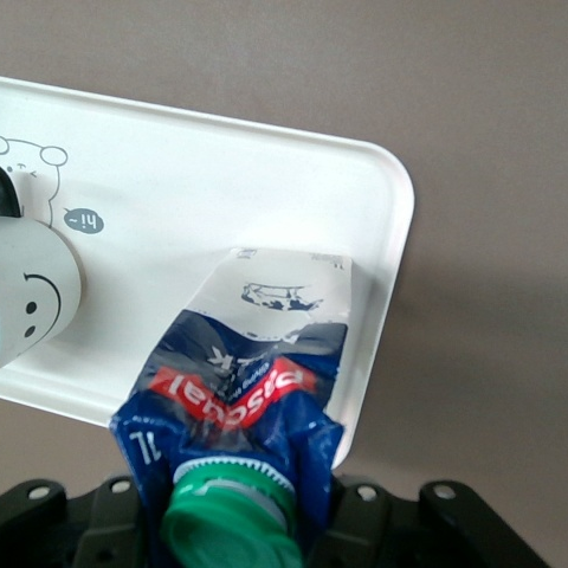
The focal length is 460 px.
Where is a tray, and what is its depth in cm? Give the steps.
Position in the image: (150, 189)
Endpoints: (129, 389), (179, 110)
Apparent size = sqrt((179 - 129)**2 + (389 - 110)**2) = 283 px
True size ~ 19.1 cm
Distance = focal length * true size / apparent size = 460 * 19.1 / 283 = 31.0 cm
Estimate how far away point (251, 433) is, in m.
0.119
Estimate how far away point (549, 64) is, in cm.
23.8
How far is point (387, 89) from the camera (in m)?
0.253
